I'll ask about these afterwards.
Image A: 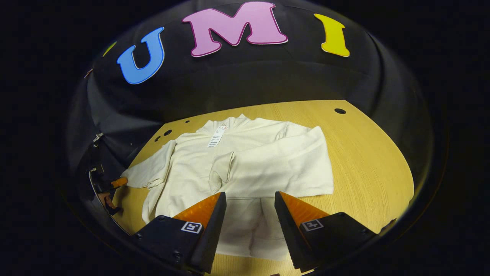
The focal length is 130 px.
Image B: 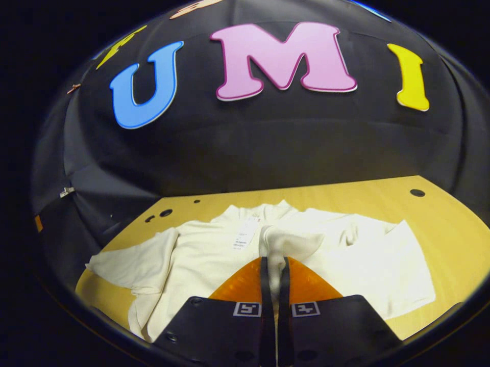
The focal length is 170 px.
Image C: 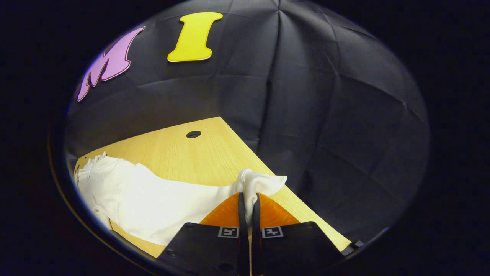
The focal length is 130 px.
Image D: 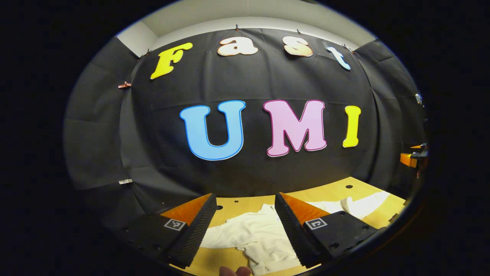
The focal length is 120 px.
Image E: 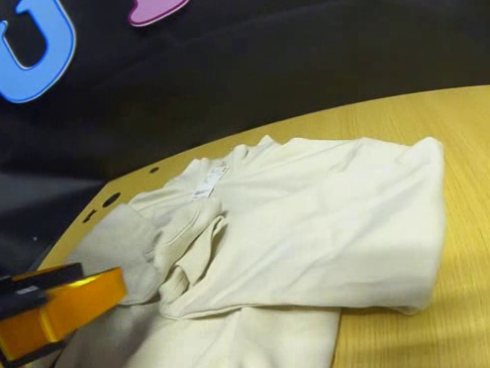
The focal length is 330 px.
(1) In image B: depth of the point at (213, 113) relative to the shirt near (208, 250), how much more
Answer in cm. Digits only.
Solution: 10.1
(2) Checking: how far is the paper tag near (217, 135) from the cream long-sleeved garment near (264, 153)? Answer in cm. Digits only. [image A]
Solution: 19.5
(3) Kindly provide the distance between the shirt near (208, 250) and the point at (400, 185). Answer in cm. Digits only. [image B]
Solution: 59.3
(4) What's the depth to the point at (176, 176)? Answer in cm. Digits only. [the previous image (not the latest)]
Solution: 64.4
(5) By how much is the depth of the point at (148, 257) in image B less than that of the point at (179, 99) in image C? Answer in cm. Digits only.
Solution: 13.5
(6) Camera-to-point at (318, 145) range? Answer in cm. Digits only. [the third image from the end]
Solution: 43.4
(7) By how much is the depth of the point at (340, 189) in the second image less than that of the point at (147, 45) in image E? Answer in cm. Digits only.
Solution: 10.1
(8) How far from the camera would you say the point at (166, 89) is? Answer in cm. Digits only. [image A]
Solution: 45.3
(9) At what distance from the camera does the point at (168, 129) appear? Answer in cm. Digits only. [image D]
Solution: 57.9
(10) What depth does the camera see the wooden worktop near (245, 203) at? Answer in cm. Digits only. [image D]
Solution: 64.0
